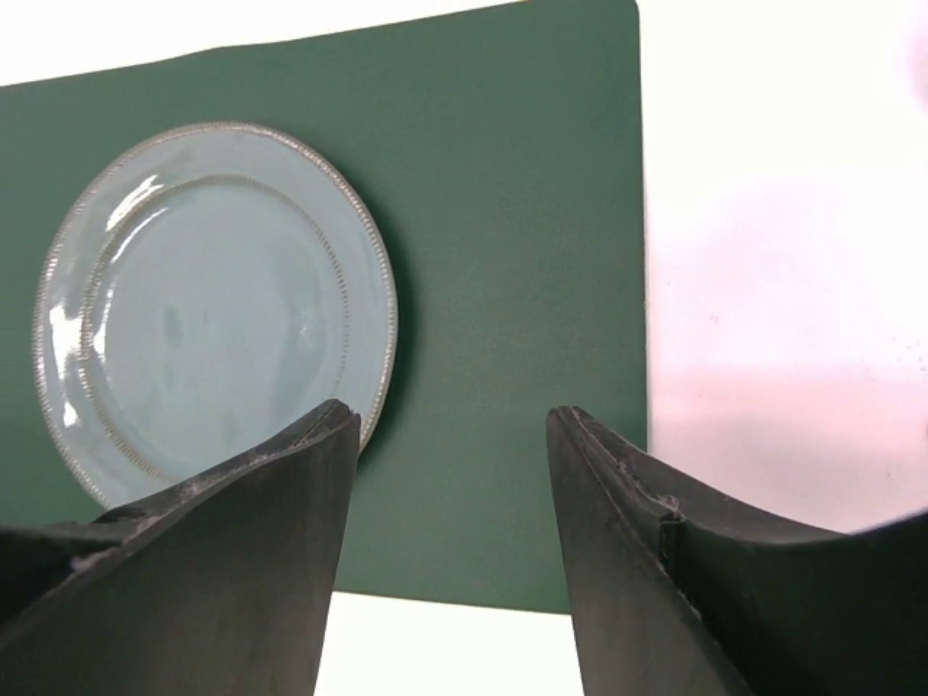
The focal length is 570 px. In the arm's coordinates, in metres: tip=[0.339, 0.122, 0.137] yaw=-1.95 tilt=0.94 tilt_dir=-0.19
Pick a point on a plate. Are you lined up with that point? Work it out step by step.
Plate: at (218, 293)
Spot straight below the gripper: (522, 395)
Gap right in the picture ≈ -0.167 m
Gap up in the picture ≈ 0.053 m
Picture right, in the arm's axes = (cos(yaw), sin(yaw)) = (cos(-1.95), sin(-1.95)) = (-0.370, -0.929)
Picture up, in the arm's axes = (-sin(yaw), cos(yaw)) = (0.929, -0.370)
Move = gap right × picture right + gap up × picture up = -0.167 × (-0.370, -0.929) + 0.053 × (0.929, -0.370) = (0.111, 0.136) m
New position = tip + move = (0.339, 0.122) + (0.111, 0.136) = (0.450, 0.258) m
Distance to move = √(0.111² + 0.136²) = 0.176 m
Lined up (within 0.02 m)? 0.176 ≥ 0.02, so no
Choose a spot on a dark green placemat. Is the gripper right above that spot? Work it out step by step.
Dark green placemat: at (485, 129)
Spot straight below the gripper: (522, 395)
Gap right in the picture ≈ -0.019 m
Gap up in the picture ≈ 0.134 m
Picture right, in the arm's axes = (cos(yaw), sin(yaw)) = (cos(-1.95), sin(-1.95)) = (-0.370, -0.929)
Picture up, in the arm's axes = (-sin(yaw), cos(yaw)) = (0.929, -0.370)
Move = gap right × picture right + gap up × picture up = -0.019 × (-0.370, -0.929) + 0.134 × (0.929, -0.370) = (0.132, -0.032) m
New position = tip + move = (0.339, 0.122) + (0.132, -0.032) = (0.471, 0.090) m
Distance to move = √(0.132² + (-0.032)²) = 0.136 m
Lined up (within 0.02 m)? 0.136 ≥ 0.02, so no
